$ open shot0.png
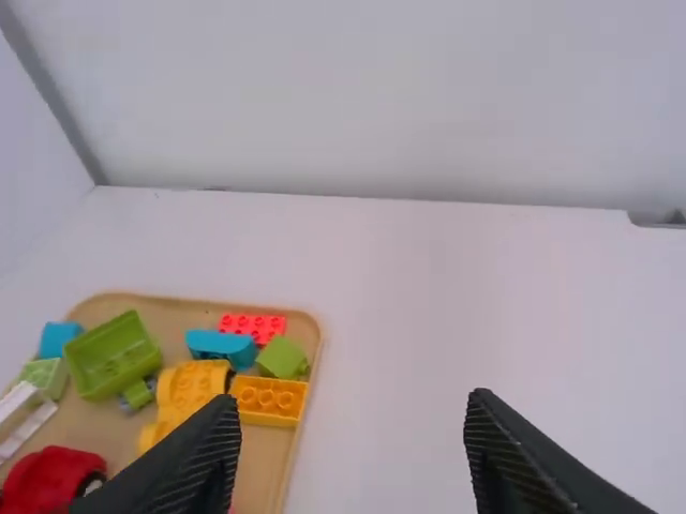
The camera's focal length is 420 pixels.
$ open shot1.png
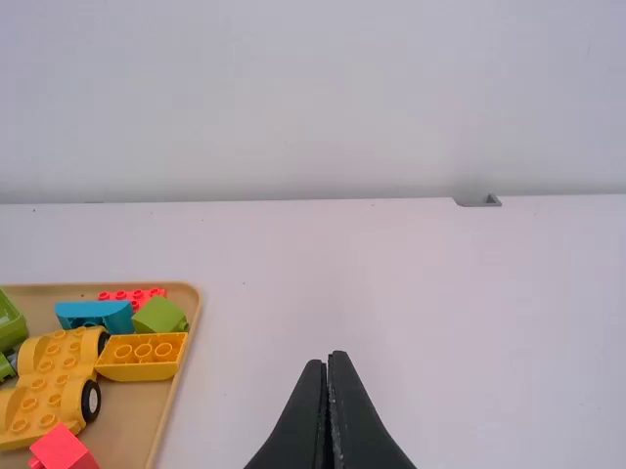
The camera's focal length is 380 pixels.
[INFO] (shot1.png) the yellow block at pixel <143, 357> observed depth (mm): 295
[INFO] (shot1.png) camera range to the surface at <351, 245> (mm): 466
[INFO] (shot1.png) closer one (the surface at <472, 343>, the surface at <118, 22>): surface at <472, 343>
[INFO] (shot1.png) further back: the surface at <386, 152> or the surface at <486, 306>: surface at <386, 152>
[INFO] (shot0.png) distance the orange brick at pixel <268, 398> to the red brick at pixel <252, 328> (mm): 82
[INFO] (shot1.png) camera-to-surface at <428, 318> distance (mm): 366
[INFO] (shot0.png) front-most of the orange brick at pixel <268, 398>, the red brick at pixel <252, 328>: orange brick
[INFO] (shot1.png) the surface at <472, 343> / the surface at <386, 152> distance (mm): 313
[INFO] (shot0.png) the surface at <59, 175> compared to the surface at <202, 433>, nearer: surface at <202, 433>
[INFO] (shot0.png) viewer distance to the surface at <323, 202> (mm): 549
